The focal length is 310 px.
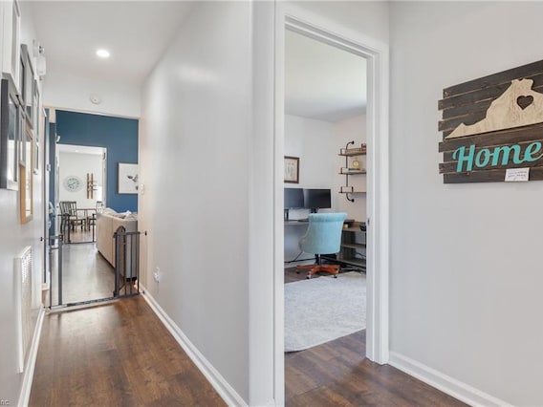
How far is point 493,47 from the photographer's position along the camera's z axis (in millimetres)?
1551

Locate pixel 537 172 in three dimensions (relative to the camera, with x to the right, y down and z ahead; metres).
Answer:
(1.21, -0.14, 1.39)

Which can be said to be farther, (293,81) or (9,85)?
(293,81)

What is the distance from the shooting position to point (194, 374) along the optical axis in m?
1.97

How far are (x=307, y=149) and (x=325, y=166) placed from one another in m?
0.50

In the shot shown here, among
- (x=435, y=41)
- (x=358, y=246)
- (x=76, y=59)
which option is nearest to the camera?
(x=435, y=41)

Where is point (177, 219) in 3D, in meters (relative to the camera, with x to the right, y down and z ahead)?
(-0.75, 0.13, 2.55)

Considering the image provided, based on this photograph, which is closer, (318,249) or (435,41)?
(435,41)

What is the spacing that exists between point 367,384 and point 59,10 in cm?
329

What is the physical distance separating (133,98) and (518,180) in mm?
3789

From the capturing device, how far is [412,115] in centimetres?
194

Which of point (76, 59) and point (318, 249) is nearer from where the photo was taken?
point (76, 59)

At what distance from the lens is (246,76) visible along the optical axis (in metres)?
1.58

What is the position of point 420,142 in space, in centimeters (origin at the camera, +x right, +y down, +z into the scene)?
(91, -37, 190)

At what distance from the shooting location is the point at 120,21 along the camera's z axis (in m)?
2.46

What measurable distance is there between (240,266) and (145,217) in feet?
7.50

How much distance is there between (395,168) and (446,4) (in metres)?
0.96

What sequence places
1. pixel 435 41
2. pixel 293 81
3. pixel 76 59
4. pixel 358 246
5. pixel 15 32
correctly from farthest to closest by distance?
pixel 358 246 → pixel 293 81 → pixel 76 59 → pixel 435 41 → pixel 15 32

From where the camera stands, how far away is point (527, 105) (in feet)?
4.68

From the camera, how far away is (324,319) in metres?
2.85

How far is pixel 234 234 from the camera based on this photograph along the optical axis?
1666mm

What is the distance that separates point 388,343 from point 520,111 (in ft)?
5.09

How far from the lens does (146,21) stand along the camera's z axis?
8.01 feet
